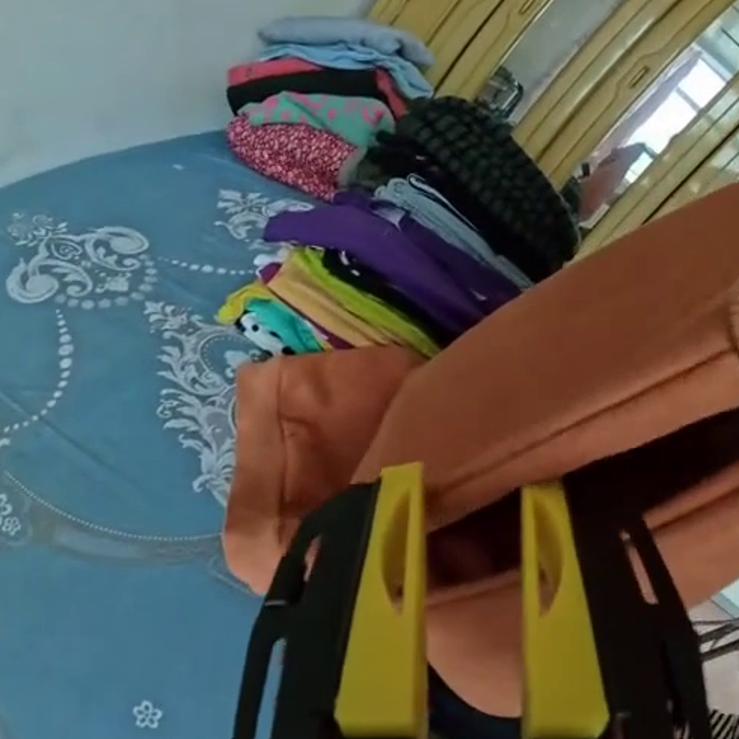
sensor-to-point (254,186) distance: 99.6 centimetres.
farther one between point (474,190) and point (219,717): Point (474,190).
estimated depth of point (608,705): 4.5 centimetres.
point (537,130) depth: 129.4 centimetres.
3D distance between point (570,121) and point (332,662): 164.6 centimetres.
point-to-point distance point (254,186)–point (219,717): 102.9 centimetres.
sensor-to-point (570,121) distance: 125.9 centimetres.
